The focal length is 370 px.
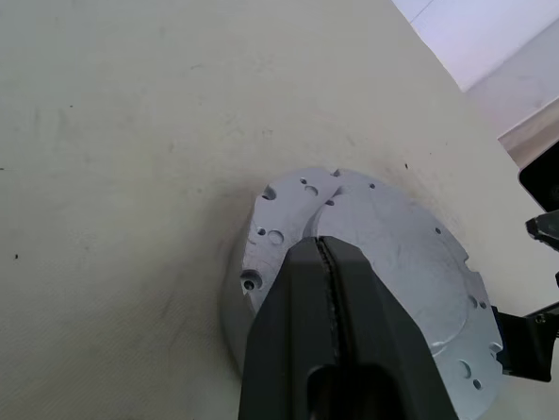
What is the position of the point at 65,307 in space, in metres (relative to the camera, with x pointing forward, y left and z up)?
(0.096, 0.056, -0.025)

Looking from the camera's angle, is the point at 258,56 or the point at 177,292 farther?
the point at 258,56

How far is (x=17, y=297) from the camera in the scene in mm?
91

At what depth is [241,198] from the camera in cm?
15.5

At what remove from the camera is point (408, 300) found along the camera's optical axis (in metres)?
0.118

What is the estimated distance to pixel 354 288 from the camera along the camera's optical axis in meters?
0.069

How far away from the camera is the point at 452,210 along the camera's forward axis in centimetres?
27.3

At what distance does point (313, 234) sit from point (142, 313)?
5.5 centimetres

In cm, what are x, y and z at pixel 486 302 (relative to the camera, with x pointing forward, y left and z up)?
(13.1, -7.3, -3.3)

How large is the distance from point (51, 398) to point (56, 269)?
32 millimetres

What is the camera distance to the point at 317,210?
12.3 centimetres

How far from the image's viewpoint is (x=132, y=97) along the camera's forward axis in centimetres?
14.5

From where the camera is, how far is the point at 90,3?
6.17 inches

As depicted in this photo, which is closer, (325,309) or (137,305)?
(325,309)

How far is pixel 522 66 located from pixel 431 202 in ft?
2.504

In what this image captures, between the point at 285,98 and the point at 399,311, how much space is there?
0.168 metres

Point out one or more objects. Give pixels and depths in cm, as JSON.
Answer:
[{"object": "lid", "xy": [390, 271], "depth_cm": 12.2}]
